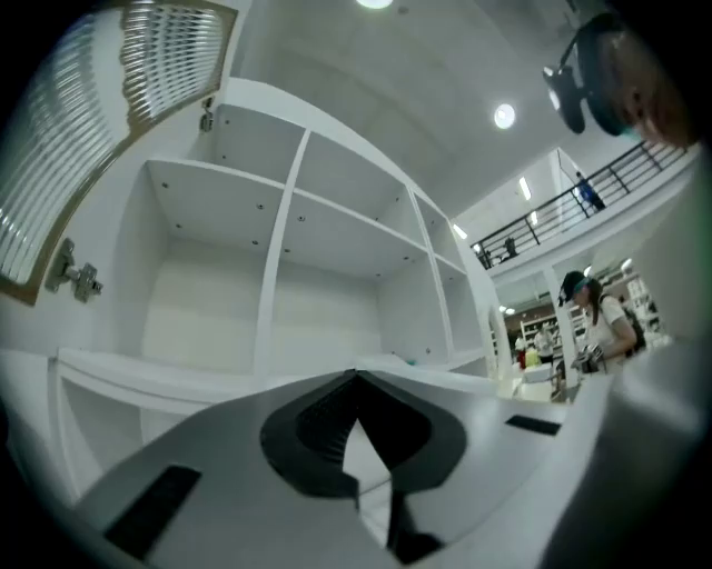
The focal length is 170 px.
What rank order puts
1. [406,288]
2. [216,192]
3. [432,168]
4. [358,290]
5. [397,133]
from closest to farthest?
[216,192] < [406,288] < [358,290] < [397,133] < [432,168]

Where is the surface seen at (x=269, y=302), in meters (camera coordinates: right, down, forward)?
(-0.105, 0.021, 0.192)

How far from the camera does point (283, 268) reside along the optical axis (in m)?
0.47

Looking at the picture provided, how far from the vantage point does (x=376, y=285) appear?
2.122ft

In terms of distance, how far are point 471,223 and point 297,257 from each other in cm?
614.6

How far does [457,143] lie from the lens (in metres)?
3.00

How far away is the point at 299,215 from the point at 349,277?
1.018 feet

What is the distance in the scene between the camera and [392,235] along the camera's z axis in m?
0.39

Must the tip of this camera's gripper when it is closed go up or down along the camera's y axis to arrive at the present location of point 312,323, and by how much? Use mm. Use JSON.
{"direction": "down", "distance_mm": 56}

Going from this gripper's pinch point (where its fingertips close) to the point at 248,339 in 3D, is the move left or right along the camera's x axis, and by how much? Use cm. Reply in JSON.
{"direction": "left", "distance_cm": 26.5}

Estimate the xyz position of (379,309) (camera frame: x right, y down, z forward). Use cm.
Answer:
(9.0, 8.9, 60.8)

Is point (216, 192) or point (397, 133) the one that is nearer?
point (216, 192)

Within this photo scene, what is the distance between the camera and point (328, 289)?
528 millimetres

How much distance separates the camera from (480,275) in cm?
164.2

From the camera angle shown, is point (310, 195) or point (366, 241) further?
point (366, 241)

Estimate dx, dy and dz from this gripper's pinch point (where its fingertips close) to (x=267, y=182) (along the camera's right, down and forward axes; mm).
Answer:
(-160, -232, 136)

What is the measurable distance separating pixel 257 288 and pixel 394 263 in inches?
16.08

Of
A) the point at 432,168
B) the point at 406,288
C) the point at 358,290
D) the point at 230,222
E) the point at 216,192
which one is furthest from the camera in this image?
the point at 432,168

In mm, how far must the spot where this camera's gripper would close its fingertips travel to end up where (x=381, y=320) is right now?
494

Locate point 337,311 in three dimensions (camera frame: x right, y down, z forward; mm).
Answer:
(-55, 82, 518)

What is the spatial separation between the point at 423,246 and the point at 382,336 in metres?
0.33

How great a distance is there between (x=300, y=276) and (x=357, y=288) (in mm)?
204

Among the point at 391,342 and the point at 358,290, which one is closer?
the point at 391,342

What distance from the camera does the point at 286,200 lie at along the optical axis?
0.26 m

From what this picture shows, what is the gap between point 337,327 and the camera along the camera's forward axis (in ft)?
1.64

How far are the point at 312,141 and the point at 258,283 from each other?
0.46 meters

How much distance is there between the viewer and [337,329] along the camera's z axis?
497 mm
